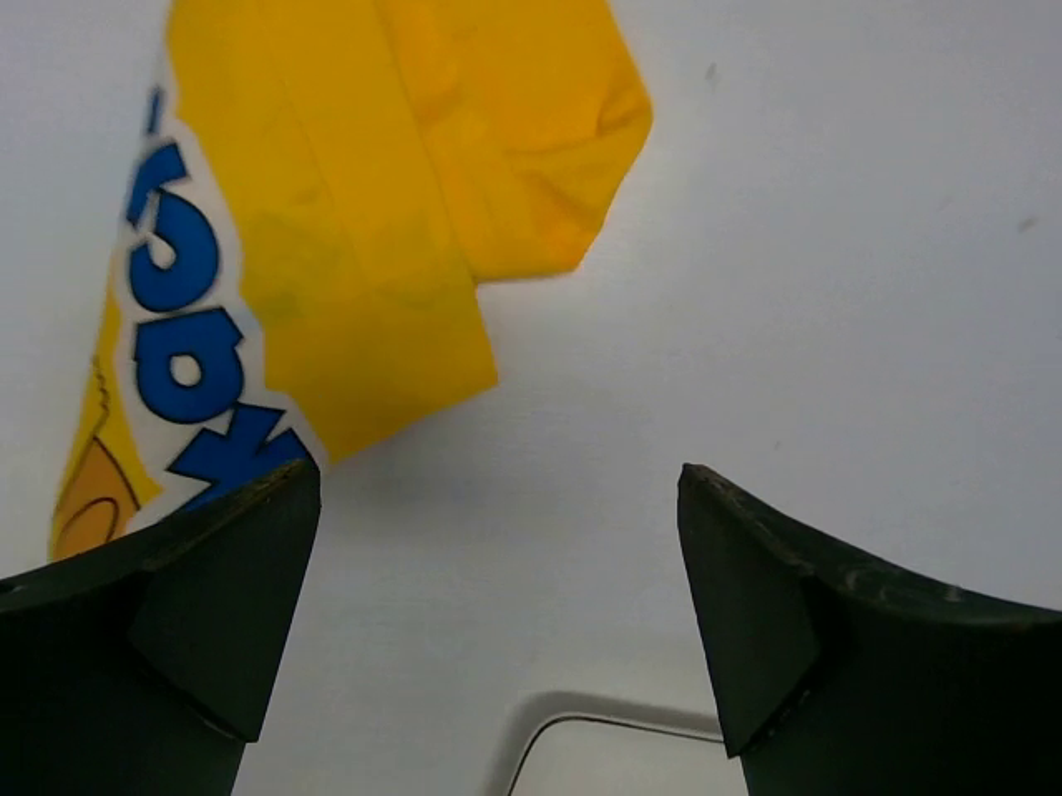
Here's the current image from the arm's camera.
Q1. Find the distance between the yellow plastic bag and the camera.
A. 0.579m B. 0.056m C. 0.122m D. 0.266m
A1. D

